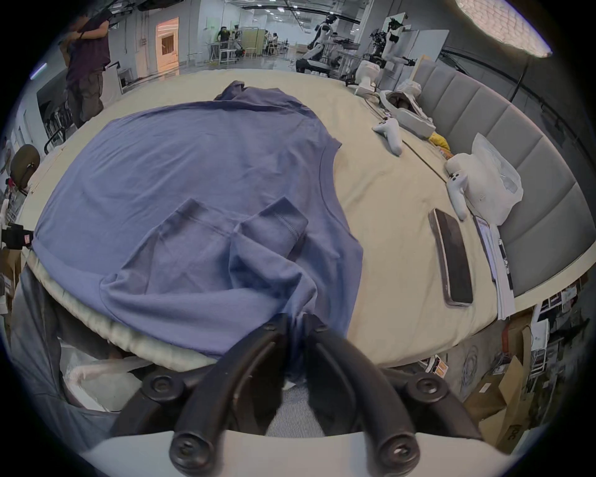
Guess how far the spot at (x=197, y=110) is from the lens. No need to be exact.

11 inches.

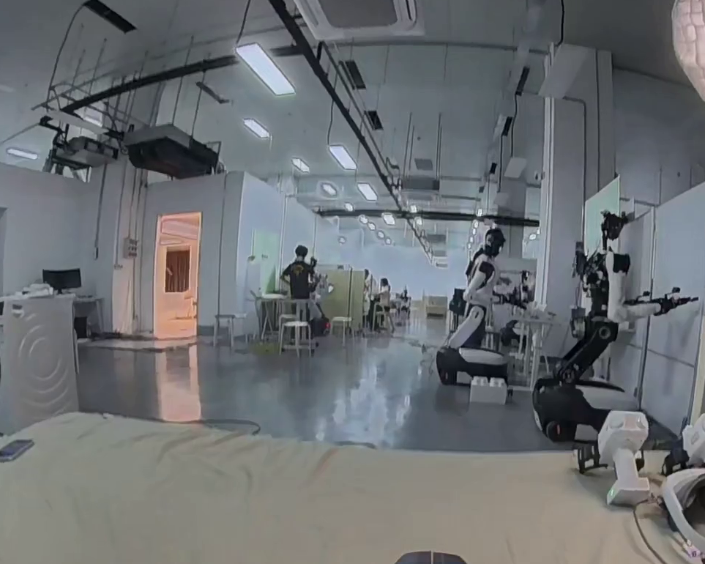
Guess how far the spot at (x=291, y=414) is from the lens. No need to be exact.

115 inches.

